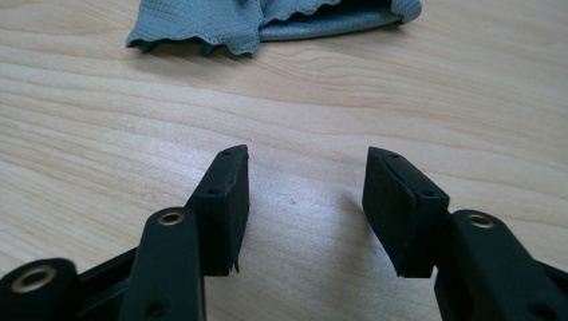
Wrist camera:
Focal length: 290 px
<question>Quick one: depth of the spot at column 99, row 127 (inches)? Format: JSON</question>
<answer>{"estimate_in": 4.8}</answer>
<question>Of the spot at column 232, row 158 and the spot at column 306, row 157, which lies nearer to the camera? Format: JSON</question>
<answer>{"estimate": "spot at column 232, row 158"}</answer>
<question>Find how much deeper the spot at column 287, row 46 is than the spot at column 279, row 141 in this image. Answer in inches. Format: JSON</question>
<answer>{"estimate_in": 1.2}</answer>
